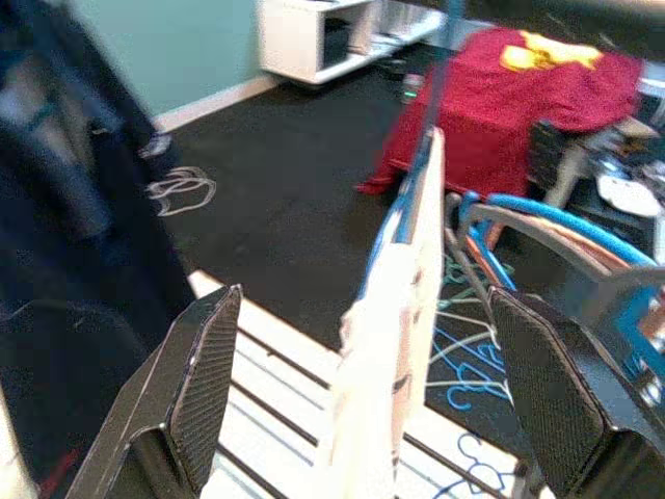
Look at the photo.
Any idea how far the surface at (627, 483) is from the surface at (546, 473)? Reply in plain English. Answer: Somewhere around 1.6 cm.
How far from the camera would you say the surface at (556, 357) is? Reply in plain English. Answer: The depth is 7.8 cm.
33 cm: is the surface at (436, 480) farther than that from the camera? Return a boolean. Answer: True
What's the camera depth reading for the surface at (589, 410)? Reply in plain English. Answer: 6.8 cm or so.
